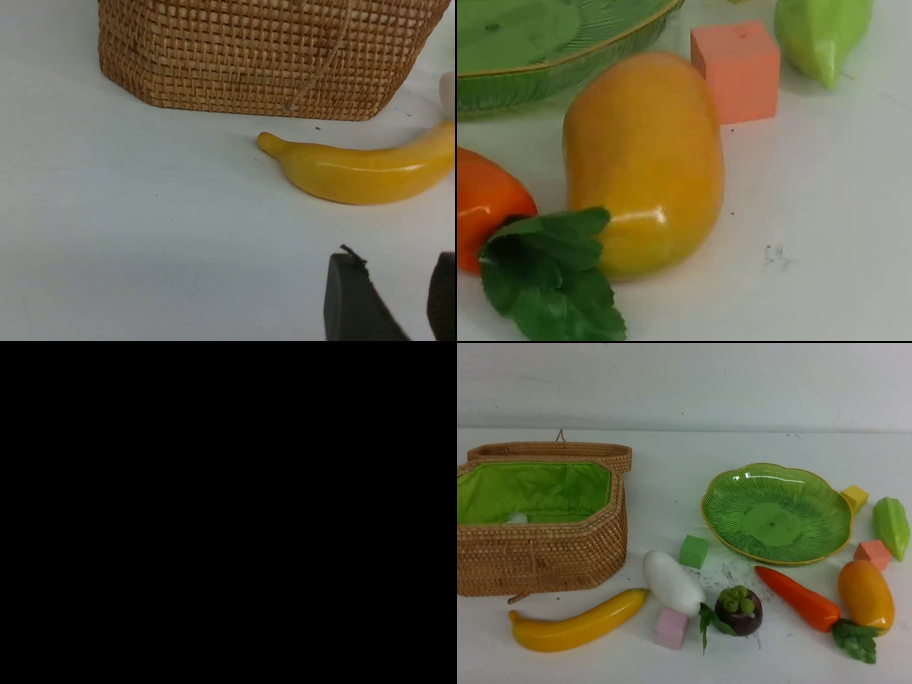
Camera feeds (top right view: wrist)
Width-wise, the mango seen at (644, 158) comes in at 2.4 in.
